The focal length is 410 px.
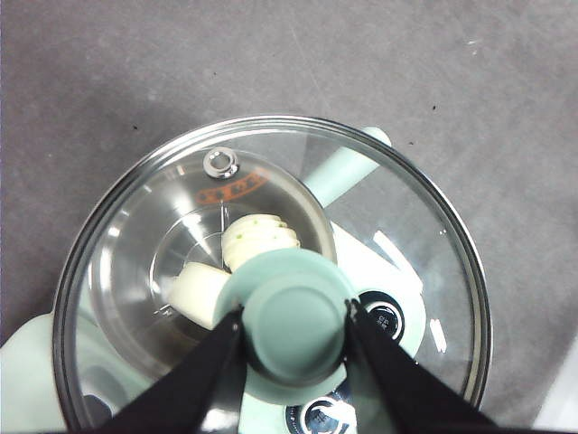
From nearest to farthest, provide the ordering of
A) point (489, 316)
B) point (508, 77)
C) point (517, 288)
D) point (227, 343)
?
point (227, 343)
point (489, 316)
point (517, 288)
point (508, 77)

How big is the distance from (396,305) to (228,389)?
0.262 m

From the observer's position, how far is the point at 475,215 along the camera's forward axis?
0.436 meters

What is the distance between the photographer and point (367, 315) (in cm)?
10.9

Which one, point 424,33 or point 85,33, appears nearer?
point 85,33

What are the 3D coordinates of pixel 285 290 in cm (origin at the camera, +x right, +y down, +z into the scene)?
(-0.3, 1.9, 10.7)

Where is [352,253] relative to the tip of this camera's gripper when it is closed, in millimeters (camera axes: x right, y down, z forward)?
(50, 2, 240)

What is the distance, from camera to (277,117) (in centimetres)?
16.0

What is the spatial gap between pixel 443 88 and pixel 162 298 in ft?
1.359

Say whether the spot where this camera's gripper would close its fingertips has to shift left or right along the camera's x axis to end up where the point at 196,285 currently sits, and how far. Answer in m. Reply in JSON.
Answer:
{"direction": "left", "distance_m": 0.046}

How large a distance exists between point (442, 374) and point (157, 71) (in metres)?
0.408

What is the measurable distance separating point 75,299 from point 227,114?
0.328 m

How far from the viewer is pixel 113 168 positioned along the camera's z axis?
414 mm

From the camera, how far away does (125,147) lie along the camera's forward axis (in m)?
0.421

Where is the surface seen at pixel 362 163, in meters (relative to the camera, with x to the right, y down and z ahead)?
(0.030, -0.024, 0.183)

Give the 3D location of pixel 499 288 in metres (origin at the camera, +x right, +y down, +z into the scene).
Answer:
(0.207, 0.072, 0.418)

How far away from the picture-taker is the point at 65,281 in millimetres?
144

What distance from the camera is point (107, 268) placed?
0.510 ft

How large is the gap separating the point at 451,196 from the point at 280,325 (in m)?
0.378

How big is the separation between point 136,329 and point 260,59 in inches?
14.65

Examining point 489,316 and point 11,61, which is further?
point 11,61

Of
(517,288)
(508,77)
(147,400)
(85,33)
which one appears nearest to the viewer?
(147,400)

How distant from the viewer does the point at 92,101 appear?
43.1 centimetres

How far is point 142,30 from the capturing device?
0.457 m

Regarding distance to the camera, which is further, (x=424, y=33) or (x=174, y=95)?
(x=424, y=33)

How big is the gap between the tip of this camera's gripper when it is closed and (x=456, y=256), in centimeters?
7.1

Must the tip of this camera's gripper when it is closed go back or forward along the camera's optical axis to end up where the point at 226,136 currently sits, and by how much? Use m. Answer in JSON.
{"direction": "forward", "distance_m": 0.038}
